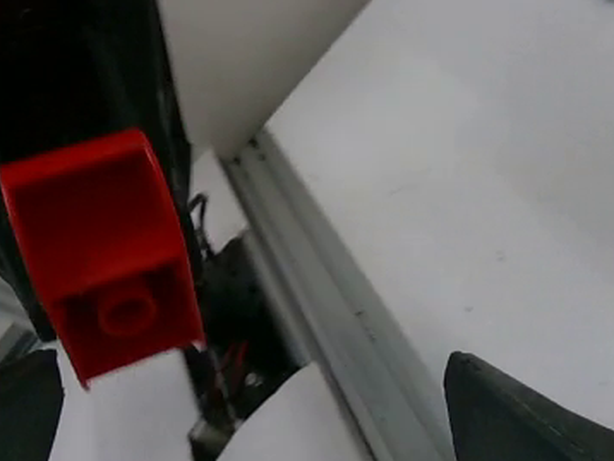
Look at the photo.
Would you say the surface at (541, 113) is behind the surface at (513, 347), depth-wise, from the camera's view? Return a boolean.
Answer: True
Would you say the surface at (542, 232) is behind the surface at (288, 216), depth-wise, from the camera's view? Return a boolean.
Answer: False
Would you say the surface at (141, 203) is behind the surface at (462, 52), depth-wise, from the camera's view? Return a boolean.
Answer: False
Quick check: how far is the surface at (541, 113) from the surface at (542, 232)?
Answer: About 9.8 centimeters.
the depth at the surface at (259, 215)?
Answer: About 68.7 centimeters.
